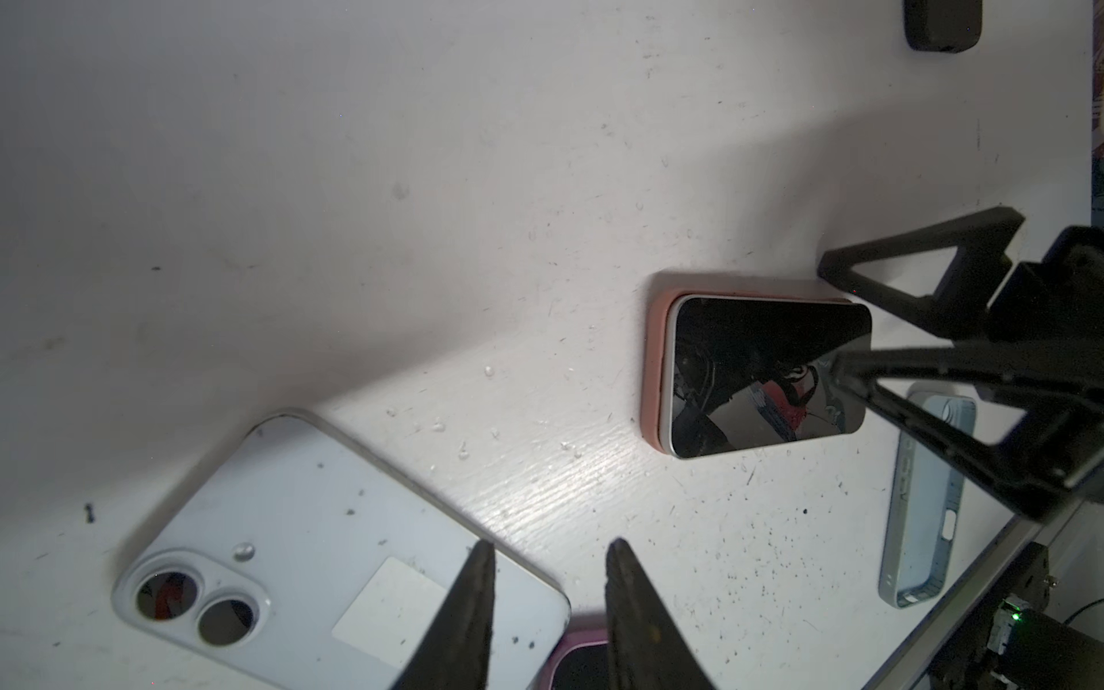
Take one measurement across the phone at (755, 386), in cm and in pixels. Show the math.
Actual size ~ 7.1 cm
Endpoints: (753, 447), (759, 296)
Size in pixels = sqrt((759 - 753)**2 + (447 - 296)**2) = 151 px
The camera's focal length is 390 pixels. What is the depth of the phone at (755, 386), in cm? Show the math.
Distance = focal length * actual size / size in pixels = 390 * 7.1 / 151 = 18.3 cm
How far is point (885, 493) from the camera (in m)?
0.28
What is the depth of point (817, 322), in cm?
20.6
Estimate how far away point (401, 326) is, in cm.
14.1
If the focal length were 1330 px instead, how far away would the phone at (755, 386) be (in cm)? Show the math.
Distance = focal length * actual size / size in pixels = 1330 * 7.1 / 151 = 62.5 cm
